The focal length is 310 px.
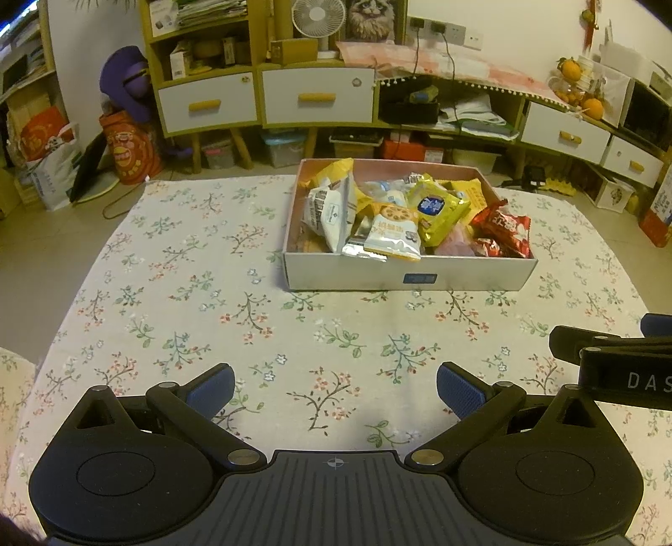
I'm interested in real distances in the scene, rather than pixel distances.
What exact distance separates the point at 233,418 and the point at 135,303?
0.181m

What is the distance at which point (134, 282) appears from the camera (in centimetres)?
31.7

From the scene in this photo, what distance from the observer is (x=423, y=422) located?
0.218m

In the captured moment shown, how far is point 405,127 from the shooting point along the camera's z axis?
0.979 meters

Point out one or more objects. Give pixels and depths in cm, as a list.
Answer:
- white cookie packet (392, 234): 27.2 cm
- red packet (504, 224): 28.7 cm
- shallow cardboard box (336, 279): 29.0 cm
- yellow bag (437, 207): 29.4 cm
- floral tablecloth (189, 294): 30.6 cm

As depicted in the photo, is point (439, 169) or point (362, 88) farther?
point (362, 88)

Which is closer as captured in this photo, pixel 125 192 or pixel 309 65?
pixel 309 65

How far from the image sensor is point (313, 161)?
398 mm

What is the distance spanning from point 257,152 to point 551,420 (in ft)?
4.162

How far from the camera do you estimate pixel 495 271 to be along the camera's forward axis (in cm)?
28.2

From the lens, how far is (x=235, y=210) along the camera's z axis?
1.319ft

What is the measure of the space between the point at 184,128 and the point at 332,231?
1030mm

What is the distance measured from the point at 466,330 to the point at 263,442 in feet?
0.660

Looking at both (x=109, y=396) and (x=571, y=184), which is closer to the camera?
(x=109, y=396)

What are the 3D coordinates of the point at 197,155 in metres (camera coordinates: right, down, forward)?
(-0.550, -0.531, 1.064)

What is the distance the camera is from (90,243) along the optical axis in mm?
886

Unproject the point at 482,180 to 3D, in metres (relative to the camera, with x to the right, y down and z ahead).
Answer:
(0.203, -0.153, 0.385)

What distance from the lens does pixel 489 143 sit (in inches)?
39.87
